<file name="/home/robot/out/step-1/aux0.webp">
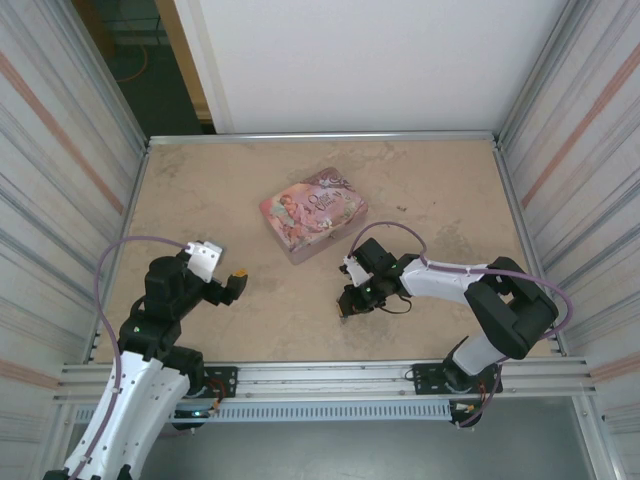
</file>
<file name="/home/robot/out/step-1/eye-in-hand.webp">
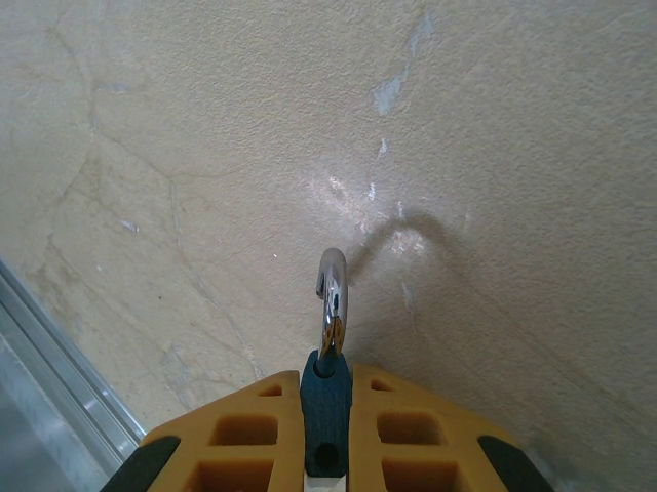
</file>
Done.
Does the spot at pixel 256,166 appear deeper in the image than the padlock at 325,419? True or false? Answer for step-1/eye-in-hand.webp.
true
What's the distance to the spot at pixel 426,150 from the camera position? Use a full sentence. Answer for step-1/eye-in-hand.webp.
The photo places the spot at pixel 426,150 at a depth of 0.077 metres.
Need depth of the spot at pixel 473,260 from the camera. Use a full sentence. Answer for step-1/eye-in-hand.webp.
From where the picture was taken, the spot at pixel 473,260 is about 0.078 metres away.
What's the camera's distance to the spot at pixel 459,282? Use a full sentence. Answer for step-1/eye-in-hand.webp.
The estimated depth of the spot at pixel 459,282 from the camera is 0.080 metres.
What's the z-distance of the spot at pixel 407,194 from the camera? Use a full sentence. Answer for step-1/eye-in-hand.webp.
The spot at pixel 407,194 lies at roughly 0.081 metres from the camera.
